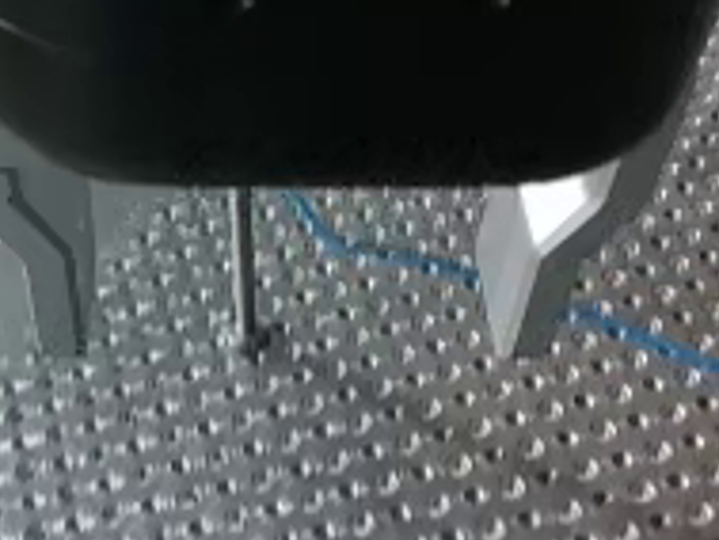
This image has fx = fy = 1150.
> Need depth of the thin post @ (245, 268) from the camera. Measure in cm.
44.6 centimeters
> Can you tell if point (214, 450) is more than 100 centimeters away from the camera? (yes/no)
no
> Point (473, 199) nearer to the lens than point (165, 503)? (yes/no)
no
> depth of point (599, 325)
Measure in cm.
49.0 centimeters
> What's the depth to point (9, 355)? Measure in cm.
46.5 centimeters
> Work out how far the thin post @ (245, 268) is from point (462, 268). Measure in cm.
10.8 centimeters
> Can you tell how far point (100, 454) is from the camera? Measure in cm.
43.5 centimeters
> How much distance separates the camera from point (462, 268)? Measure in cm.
50.9 centimeters
